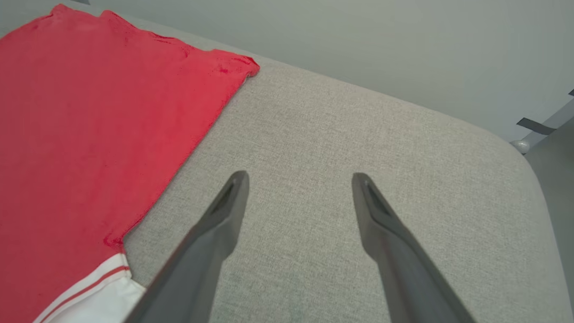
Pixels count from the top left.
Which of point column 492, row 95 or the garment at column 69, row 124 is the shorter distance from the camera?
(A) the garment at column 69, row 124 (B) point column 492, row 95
(A) the garment at column 69, row 124
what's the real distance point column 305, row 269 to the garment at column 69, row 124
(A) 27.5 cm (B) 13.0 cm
(A) 27.5 cm
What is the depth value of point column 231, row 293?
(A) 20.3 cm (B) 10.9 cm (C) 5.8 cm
(A) 20.3 cm
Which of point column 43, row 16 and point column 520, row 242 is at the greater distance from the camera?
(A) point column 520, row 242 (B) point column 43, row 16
(B) point column 43, row 16
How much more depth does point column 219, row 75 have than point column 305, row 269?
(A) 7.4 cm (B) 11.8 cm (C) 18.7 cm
(B) 11.8 cm
